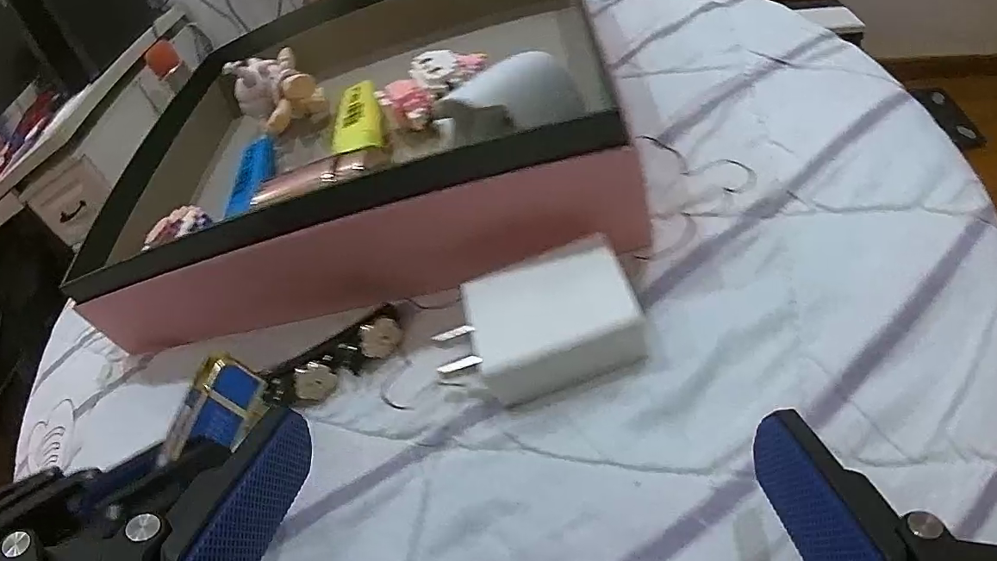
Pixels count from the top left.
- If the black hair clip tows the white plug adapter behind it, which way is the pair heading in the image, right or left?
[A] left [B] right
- A
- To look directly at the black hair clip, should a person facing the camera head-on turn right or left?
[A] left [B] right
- B
